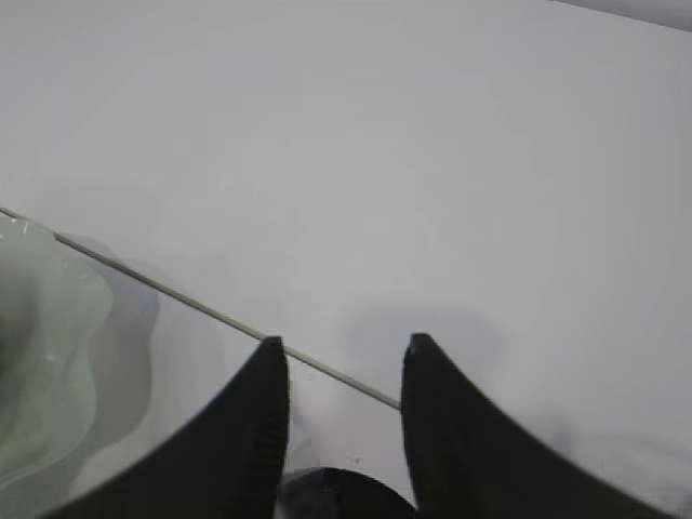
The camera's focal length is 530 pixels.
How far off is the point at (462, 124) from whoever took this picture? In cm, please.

48.4 cm

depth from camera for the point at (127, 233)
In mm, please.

391 mm

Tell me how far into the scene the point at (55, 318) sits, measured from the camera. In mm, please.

314 mm

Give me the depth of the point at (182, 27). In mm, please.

602 mm

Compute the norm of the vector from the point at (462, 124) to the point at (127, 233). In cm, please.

29.9 cm

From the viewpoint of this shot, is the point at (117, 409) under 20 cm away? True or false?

false

